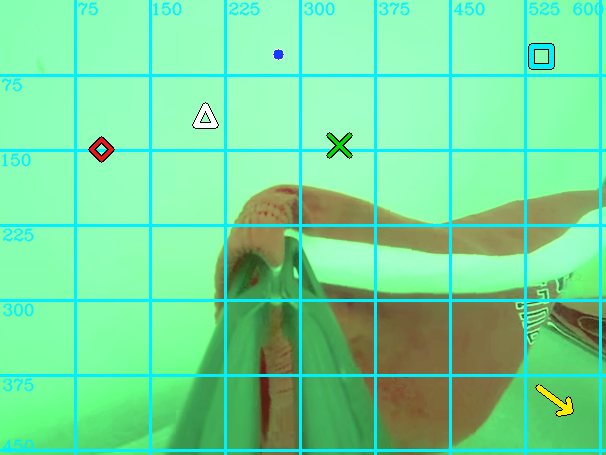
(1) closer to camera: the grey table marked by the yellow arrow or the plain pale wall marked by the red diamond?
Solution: plain pale wall
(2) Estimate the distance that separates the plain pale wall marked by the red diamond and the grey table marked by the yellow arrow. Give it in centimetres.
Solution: 53
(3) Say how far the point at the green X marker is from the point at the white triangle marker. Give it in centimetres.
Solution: 17
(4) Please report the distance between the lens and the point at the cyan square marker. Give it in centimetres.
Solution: 61
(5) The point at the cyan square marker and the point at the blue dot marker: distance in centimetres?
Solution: 55
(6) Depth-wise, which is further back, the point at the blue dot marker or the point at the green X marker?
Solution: point at the green X marker
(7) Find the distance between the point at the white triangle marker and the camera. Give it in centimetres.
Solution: 28
